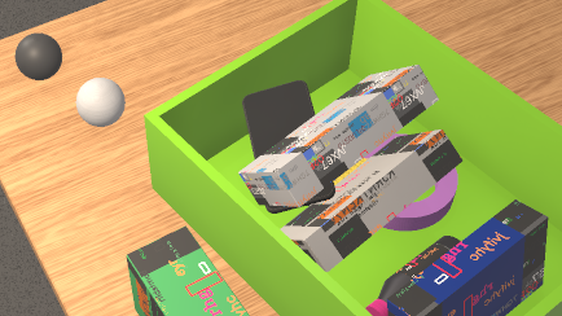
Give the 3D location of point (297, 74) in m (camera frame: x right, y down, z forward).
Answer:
(0.018, -0.094, 1.087)

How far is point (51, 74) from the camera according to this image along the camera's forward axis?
1.119 meters

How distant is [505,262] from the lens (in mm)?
892

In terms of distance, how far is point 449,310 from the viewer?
0.862 m

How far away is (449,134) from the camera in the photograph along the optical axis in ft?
3.538

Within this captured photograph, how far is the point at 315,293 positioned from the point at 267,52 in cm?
28.8

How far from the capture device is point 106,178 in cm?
104.8

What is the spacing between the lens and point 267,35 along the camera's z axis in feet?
3.939

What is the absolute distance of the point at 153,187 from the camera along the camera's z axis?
103.6 cm

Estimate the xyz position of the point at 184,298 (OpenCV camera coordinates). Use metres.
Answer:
(-0.085, 0.125, 0.838)

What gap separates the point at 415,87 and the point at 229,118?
221 millimetres

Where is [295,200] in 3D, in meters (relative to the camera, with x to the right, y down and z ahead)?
(0.013, 0.038, 0.864)

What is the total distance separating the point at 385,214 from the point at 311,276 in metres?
0.100

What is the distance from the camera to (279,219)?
40.04 inches

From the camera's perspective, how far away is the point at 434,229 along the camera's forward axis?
3.334 feet
